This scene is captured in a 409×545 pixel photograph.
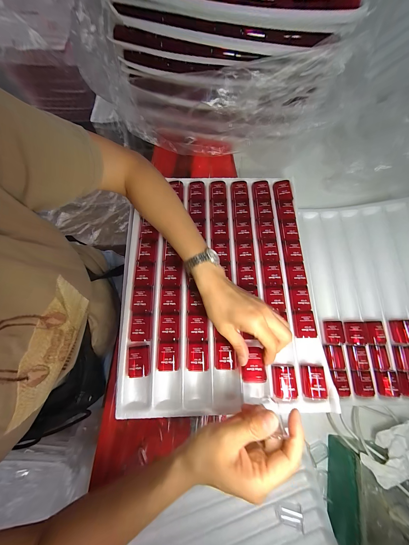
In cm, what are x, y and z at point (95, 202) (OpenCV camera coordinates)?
(-44.5, -28.6, 81.1)

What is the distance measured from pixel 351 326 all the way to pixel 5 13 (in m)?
2.168

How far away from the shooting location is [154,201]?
0.265 meters

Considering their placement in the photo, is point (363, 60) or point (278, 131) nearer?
point (363, 60)

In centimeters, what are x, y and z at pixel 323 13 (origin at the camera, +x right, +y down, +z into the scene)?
(17.6, -38.3, 29.3)

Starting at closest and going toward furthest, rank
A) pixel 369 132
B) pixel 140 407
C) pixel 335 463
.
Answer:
pixel 140 407, pixel 335 463, pixel 369 132

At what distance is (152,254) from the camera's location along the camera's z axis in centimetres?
32.7

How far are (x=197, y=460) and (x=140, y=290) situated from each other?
8.43 inches

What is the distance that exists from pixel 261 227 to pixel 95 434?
0.683 meters

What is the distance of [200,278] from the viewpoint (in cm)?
25.5

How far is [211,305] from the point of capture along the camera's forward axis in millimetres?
248

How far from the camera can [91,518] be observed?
21.3 centimetres

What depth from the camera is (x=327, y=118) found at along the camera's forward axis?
370 mm

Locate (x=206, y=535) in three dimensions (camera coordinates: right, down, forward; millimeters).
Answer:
(2, 389, 293)

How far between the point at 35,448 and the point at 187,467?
0.677m

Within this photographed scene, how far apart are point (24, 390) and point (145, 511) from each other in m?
0.179

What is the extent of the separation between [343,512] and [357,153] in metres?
0.693

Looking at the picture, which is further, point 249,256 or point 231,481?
point 249,256

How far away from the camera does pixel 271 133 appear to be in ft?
1.328

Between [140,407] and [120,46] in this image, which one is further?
[120,46]

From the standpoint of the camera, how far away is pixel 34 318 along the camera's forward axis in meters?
0.222

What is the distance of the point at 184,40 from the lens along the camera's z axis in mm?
326

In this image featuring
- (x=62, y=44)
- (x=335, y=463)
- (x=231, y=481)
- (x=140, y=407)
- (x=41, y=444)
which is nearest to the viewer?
(x=231, y=481)
